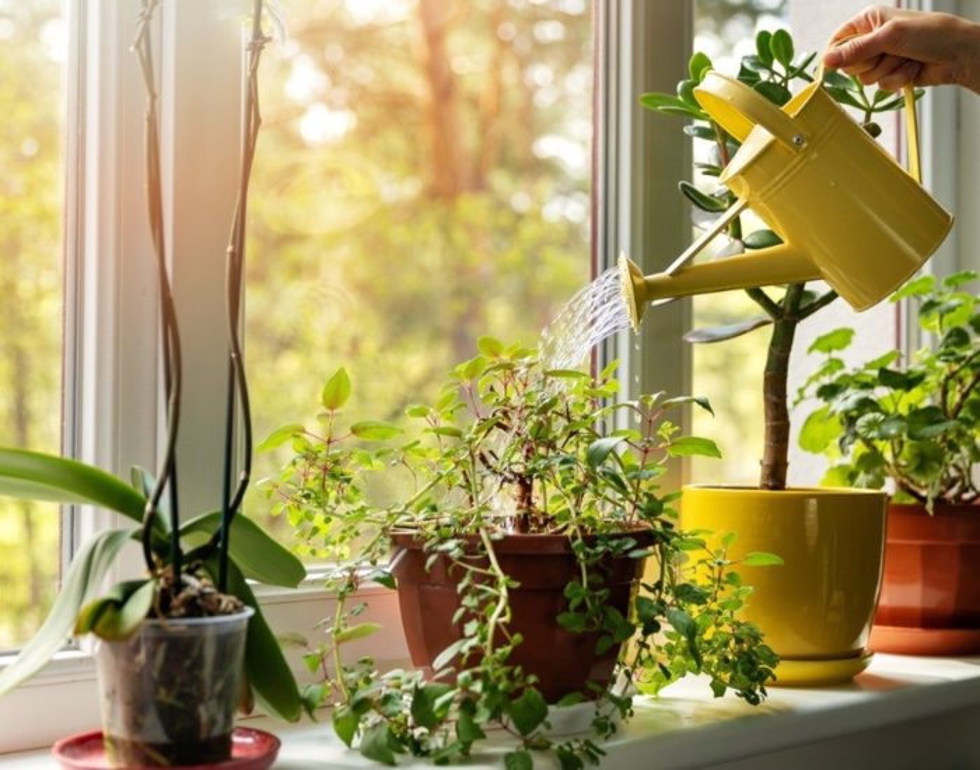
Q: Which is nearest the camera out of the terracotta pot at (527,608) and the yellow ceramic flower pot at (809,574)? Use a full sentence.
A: For the terracotta pot at (527,608) versus the yellow ceramic flower pot at (809,574), closer to the camera is the terracotta pot.
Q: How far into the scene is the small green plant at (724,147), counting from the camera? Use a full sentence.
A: The z-distance from the camera to the small green plant at (724,147) is 1.62 meters.
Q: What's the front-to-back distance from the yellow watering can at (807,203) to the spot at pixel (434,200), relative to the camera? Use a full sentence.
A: Along the optical axis, the spot at pixel (434,200) lies beyond the yellow watering can at (807,203) by 0.28 meters.
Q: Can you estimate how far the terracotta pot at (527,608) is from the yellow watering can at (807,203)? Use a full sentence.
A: The distance separating the yellow watering can at (807,203) and the terracotta pot at (527,608) is roughly 0.37 meters.
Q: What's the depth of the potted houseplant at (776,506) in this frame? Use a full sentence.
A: From where the picture was taken, the potted houseplant at (776,506) is about 1.64 meters away.
